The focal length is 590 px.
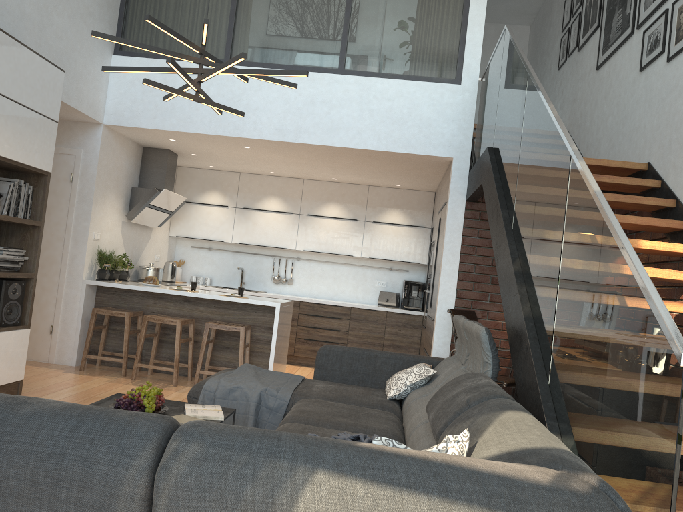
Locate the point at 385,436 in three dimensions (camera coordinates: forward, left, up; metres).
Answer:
(2.97, -0.22, -0.91)

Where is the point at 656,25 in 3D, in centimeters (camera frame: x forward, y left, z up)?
(454, -242, 177)

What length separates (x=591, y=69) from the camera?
609 centimetres

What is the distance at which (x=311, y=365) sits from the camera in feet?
24.4

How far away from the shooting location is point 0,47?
12.4ft

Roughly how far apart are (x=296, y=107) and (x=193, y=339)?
2446 mm

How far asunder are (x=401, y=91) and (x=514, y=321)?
11.0ft

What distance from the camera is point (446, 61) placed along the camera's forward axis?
5.67 metres

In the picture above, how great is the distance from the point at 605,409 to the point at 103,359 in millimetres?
4922

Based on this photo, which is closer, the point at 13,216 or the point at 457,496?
the point at 457,496

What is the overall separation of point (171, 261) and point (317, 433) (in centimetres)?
528

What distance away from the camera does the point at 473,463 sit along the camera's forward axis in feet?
4.38

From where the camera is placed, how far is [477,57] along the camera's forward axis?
5.61 m

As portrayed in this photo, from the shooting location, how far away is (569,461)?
144 centimetres

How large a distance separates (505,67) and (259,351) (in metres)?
3.43

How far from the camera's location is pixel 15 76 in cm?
396

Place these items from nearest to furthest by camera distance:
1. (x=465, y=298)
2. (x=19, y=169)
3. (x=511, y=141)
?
(x=511, y=141), (x=19, y=169), (x=465, y=298)

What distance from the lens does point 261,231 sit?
307 inches

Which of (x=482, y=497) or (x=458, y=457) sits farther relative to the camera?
(x=458, y=457)

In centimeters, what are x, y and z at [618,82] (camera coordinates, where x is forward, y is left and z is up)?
(526, -247, 155)

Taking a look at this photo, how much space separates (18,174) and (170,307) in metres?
1.98

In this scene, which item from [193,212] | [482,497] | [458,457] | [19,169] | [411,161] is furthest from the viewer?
[193,212]

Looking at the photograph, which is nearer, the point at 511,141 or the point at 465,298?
the point at 511,141
